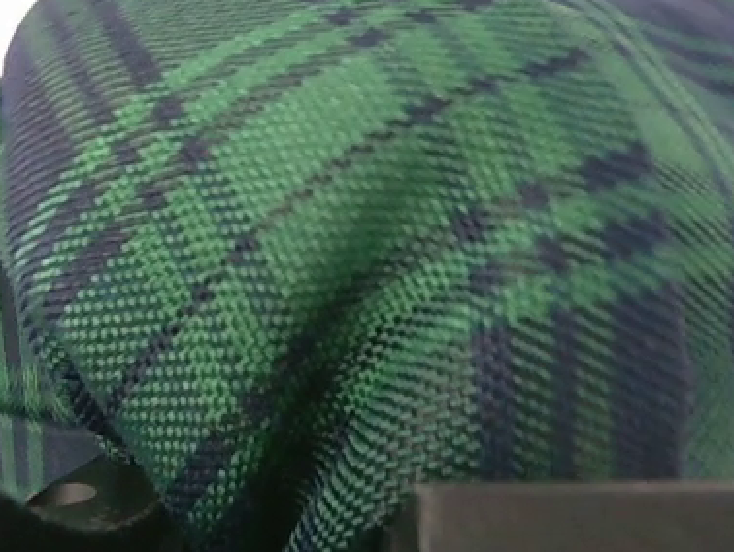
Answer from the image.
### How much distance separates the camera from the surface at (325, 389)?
Maybe 6.4cm.

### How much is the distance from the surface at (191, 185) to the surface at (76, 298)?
Just about 1.4cm.

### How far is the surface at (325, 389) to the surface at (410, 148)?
About 2.2cm.

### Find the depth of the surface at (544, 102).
7.1cm or so.

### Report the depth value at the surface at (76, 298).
Estimated at 6.4cm.

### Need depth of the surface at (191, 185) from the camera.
6.6cm or so.

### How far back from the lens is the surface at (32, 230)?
Roughly 6.6cm from the viewpoint.

